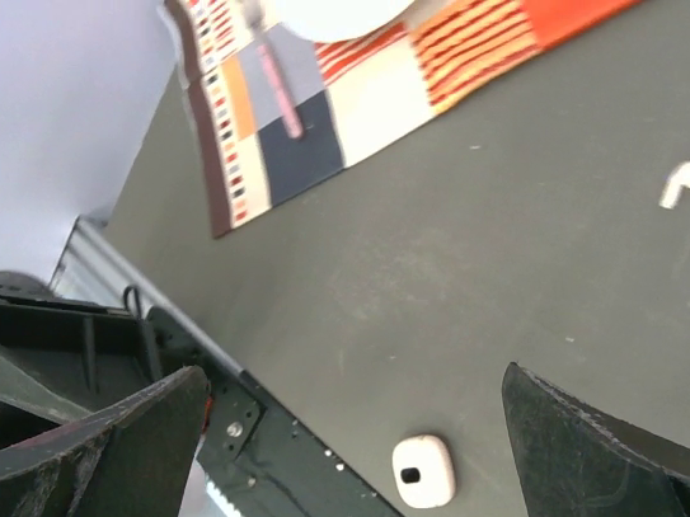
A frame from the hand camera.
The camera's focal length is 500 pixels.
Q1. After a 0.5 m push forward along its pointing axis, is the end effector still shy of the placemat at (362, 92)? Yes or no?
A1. No.

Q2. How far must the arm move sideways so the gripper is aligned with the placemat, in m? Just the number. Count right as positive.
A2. +0.001

